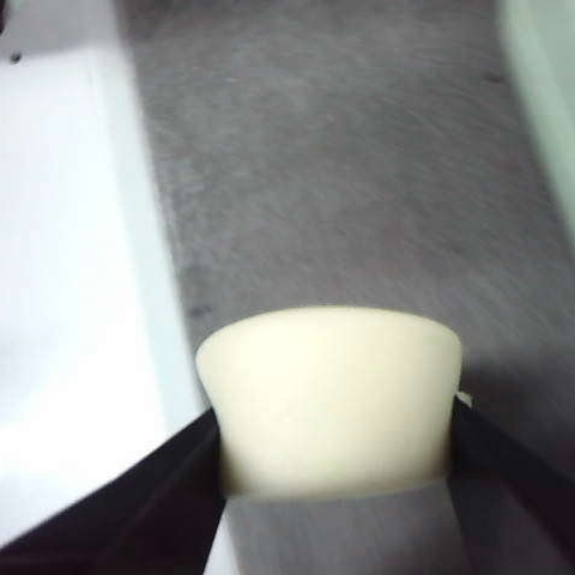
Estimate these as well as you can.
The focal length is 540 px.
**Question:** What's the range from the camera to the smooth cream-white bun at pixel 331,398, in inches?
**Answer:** I'd say 3.6 inches.

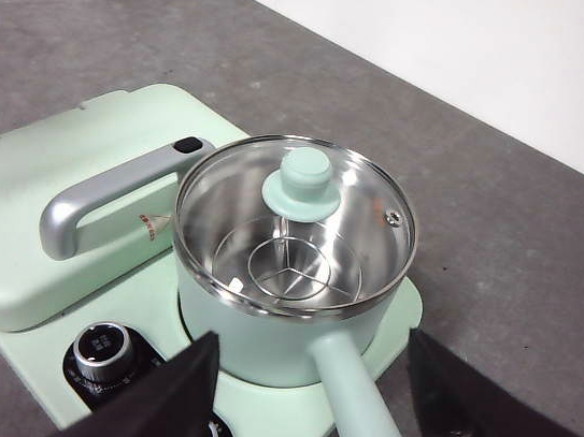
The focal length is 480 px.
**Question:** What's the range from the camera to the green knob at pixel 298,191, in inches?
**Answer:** I'd say 11.2 inches.

